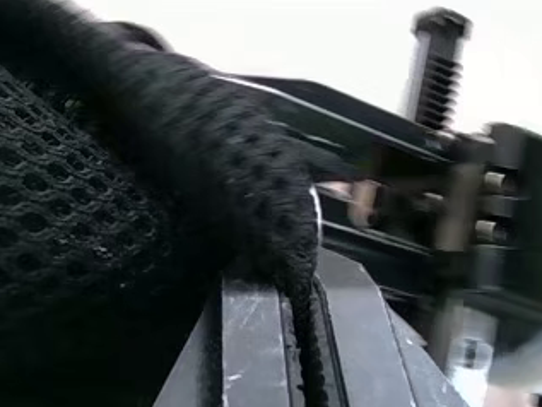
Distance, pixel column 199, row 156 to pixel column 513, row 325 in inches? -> 3.6
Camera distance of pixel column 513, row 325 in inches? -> 5.7
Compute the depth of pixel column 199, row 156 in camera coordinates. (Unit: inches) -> 3.2
